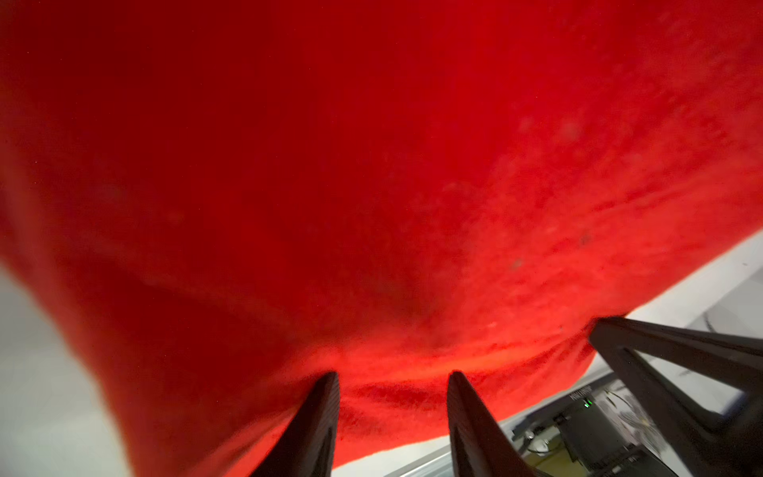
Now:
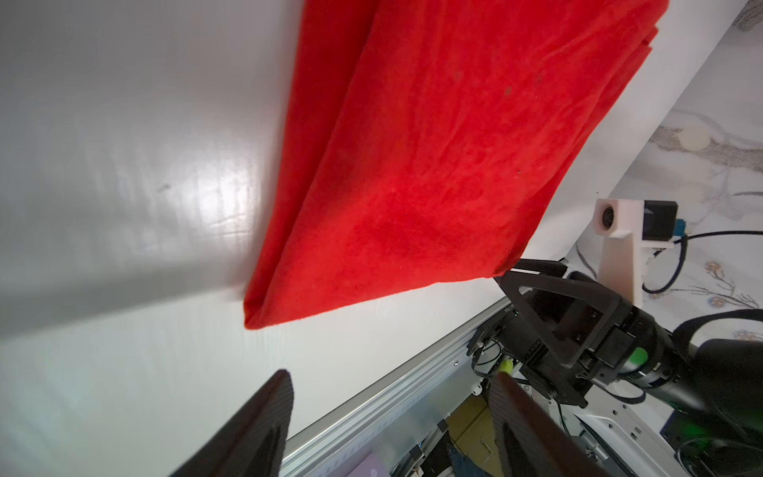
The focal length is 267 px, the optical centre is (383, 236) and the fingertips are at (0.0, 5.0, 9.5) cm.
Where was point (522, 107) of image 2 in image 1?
[552, 272]
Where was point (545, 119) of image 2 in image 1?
[606, 274]
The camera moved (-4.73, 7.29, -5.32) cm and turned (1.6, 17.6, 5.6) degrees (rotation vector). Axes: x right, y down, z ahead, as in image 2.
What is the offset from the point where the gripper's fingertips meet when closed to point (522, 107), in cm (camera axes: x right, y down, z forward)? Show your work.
In image 1: (552, 272)
Lens distortion: small
With the camera's turn undone = (552, 272) rotated by (-1.6, -17.6, -5.6) degrees = (456, 264)
Shift in y = 264 − 107 = 157 px
Pixels from centre = 264 − 236 = 28 px
Depth = (focal length × move down − pixels from centre × move ahead) ÷ shift = (267 × 7.29 − 28 × (-5.32)) ÷ 157 = (1946.43 − (-148.96)) ÷ 157 = 2095.39 ÷ 157 = 13.3 cm
Right of the camera ≈ 6.9 cm
Down from the camera ≈ -6.1 cm
From the fingertips = (right, down, depth) − fingertips = (6.9, -6.1, 13.3) − (0.0, 5.0, 9.5) = (6.9, -11.1, 3.8) cm
Between the fingers? no
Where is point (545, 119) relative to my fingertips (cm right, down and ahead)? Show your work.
In image 1: (606, 274)
Lens distortion: small
With the camera's turn undone = (606, 274) rotated by (-1.6, -17.6, -5.6) degrees = (495, 260)
Shift in y = 260 − 119 = 141 px
Pixels from centre = 260 − 236 = 24 px
Depth = (focal length × move down − pixels from centre × move ahead) ÷ shift = (267 × 7.29 − 24 × (-5.32)) ÷ 141 = (1946.43 − (-127.68)) ÷ 141 = 2074.11 ÷ 141 = 14.7 cm
Right of the camera ≈ 8.9 cm
Down from the camera ≈ -6.1 cm
From the fingertips = (right, down, depth) − fingertips = (8.9, -6.1, 14.7) − (0.0, 5.0, 9.5) = (8.9, -11.1, 5.2) cm
Between the fingers? no
